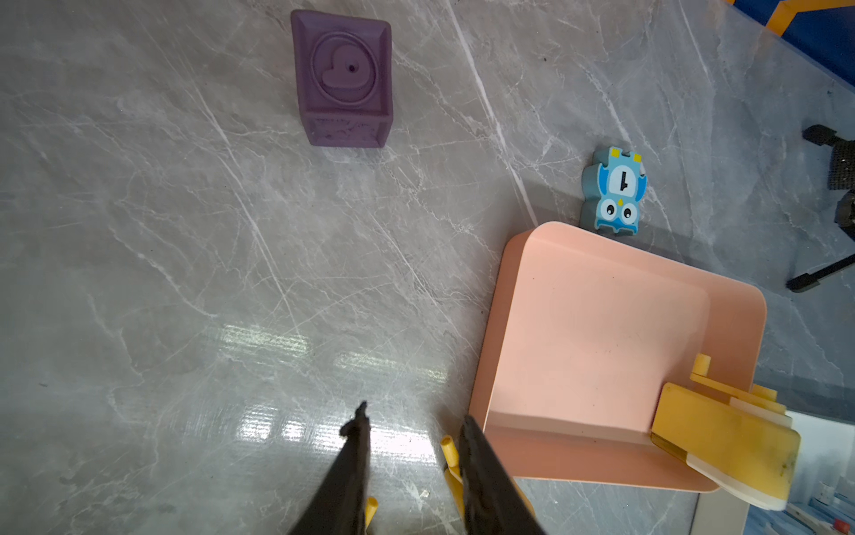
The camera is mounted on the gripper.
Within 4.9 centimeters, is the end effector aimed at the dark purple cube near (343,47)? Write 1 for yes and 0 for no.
0
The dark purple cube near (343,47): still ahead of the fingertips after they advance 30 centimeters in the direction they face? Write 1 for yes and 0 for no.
0
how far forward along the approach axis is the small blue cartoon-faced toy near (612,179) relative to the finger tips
about 20.4 centimeters
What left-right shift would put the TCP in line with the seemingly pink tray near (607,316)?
right 18.3 centimeters
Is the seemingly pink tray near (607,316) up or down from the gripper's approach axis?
down
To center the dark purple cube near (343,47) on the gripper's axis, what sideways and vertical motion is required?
left 4.4 centimeters, up 11.4 centimeters
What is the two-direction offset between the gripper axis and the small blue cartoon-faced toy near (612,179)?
right 17.1 centimeters, up 3.1 centimeters
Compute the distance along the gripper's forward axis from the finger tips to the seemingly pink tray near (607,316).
about 17.4 centimeters
